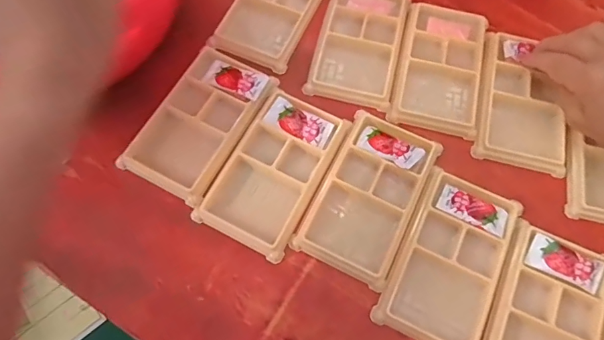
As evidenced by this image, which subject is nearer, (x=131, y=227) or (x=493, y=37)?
(x=131, y=227)

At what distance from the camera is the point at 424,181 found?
35.1cm

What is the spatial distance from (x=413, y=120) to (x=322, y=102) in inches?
3.33

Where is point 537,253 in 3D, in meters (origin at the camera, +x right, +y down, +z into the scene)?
(0.185, 0.065, 0.331)

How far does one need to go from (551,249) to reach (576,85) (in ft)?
0.437

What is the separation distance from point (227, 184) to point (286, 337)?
5.12 inches

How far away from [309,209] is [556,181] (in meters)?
0.217

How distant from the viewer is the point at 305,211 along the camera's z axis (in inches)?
13.59

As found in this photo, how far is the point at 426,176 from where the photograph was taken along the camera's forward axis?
13.95 inches

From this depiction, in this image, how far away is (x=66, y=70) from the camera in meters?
0.203

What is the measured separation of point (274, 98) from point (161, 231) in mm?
147

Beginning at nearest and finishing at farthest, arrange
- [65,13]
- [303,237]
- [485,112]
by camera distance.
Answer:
[65,13] < [303,237] < [485,112]

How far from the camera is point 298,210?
0.343 m

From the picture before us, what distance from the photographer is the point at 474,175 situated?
36.5cm

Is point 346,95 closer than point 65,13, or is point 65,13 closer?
point 65,13

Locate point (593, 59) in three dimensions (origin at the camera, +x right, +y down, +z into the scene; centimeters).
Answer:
(23.5, -8.9, 33.7)

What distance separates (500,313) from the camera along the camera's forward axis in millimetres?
317

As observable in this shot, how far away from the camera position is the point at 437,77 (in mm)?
394

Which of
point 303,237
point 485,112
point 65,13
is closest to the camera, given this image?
point 65,13

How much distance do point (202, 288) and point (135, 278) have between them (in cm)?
5.2

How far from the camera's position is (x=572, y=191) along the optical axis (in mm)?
357

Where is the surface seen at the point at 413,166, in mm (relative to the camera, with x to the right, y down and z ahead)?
(95, -3, 359)

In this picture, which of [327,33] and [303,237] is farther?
[327,33]
